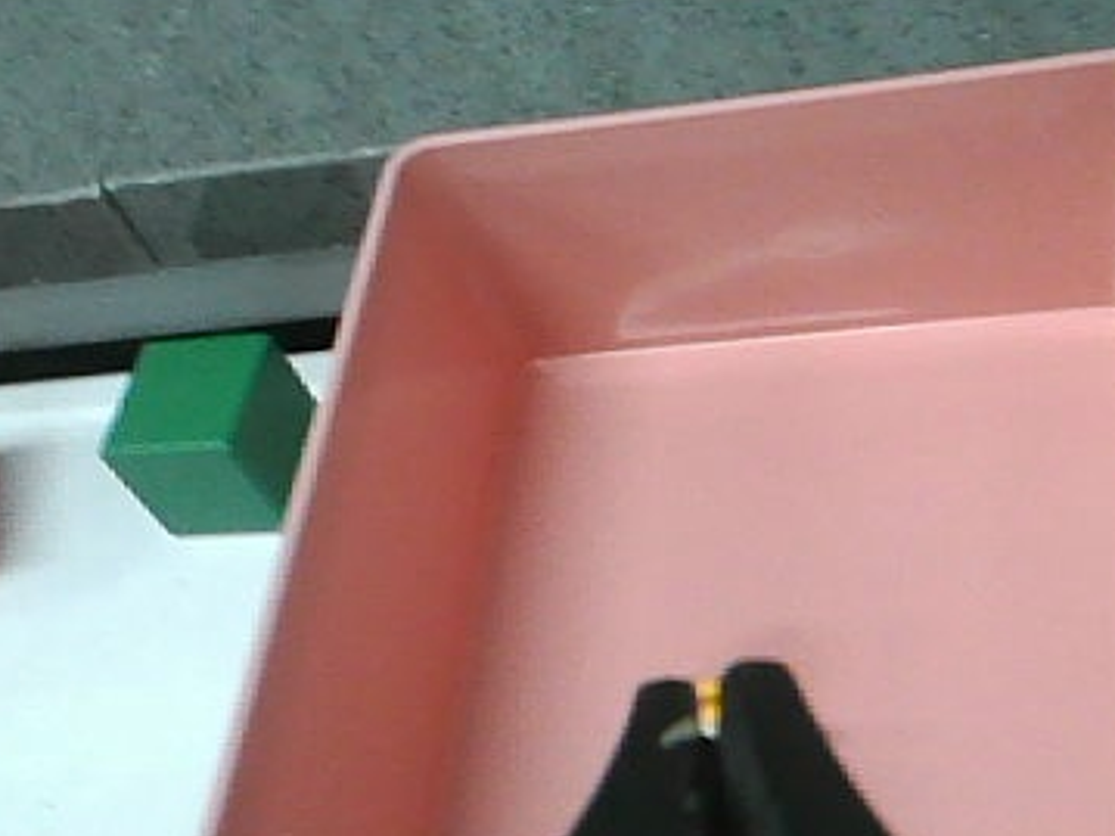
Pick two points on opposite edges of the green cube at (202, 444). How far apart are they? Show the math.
Physical size ~ 7.3 cm
Edges: (177, 533), (235, 333)
Size in the image = sqrt((235 - 177)**2 + (533 - 333)**2) = 208 px
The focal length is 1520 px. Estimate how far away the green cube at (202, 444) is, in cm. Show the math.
Depth = focal length * physical size / size in the image = 1520 * 7.3 / 208 = 53.3 cm
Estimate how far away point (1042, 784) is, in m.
0.406
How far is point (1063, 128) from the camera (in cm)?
44.8
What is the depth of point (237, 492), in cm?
51.9
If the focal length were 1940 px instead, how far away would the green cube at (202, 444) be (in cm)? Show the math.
Depth = focal length * physical size / size in the image = 1940 * 7.3 / 208 = 68.1 cm
